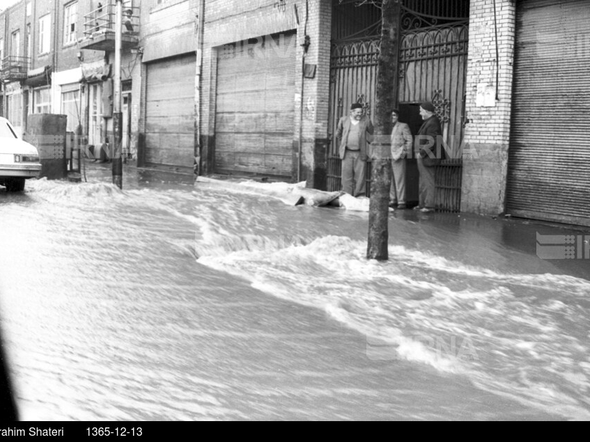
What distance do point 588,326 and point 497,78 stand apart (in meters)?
7.07

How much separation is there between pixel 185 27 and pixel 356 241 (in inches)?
594

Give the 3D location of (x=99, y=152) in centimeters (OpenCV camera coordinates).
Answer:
(-780, -272, 2871)

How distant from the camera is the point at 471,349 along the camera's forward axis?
189 inches

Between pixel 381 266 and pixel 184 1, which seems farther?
pixel 184 1

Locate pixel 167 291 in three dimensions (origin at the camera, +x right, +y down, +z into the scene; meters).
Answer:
(-1.06, 0.59, 6.01)

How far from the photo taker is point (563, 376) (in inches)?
170

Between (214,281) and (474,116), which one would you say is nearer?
(214,281)

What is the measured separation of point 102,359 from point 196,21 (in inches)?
729

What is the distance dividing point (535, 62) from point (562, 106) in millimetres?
894

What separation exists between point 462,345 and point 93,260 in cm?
374

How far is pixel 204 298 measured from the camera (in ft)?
19.2

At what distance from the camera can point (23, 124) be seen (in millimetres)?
35774

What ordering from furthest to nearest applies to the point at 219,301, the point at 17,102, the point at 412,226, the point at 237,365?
1. the point at 17,102
2. the point at 412,226
3. the point at 219,301
4. the point at 237,365

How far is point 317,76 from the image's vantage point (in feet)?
52.7

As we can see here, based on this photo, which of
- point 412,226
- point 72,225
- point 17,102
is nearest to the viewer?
point 72,225

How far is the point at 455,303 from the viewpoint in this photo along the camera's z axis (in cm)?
609

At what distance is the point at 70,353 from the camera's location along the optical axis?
4276 mm

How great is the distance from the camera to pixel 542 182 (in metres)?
11.5

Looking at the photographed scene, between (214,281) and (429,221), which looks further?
(429,221)

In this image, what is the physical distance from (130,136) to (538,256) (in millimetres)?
20479

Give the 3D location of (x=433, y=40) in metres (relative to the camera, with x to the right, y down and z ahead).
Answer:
(2.60, -3.39, 13.42)

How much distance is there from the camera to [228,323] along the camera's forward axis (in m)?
5.17
